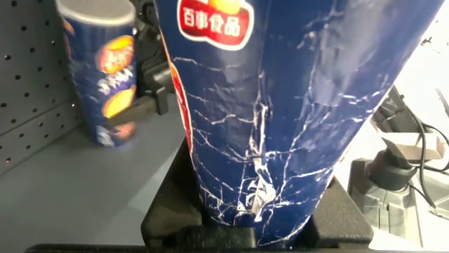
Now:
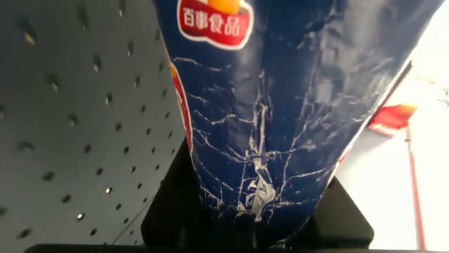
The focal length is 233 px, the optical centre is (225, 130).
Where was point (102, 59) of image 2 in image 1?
out of view
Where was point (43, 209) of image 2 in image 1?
out of view
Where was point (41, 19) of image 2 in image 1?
out of view
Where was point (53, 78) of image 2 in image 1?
out of view
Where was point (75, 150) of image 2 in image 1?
[18, 28]
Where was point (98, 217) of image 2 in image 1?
[32, 84]
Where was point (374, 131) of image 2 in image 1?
hidden
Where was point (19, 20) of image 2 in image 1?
out of view
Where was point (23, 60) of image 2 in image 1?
out of view
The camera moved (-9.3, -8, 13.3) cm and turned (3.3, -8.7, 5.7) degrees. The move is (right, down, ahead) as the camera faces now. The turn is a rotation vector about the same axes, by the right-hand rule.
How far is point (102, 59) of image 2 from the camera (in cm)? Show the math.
In image 1: out of view, so can't triangulate
Estimated depth ≈ 12.5 cm
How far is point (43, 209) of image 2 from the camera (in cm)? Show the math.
In image 1: out of view, so can't triangulate
Estimated depth ≈ 12.4 cm
